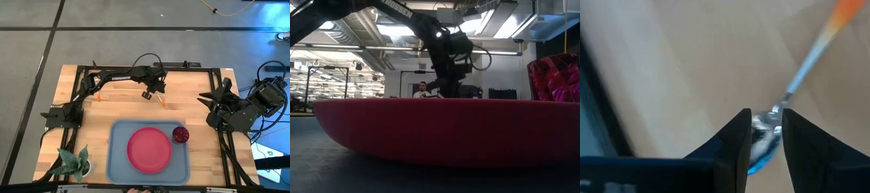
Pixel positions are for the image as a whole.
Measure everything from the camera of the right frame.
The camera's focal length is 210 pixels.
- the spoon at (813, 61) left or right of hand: Right
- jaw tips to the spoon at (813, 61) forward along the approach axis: 0.055 m
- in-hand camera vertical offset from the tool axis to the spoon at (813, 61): Up by 0.015 m
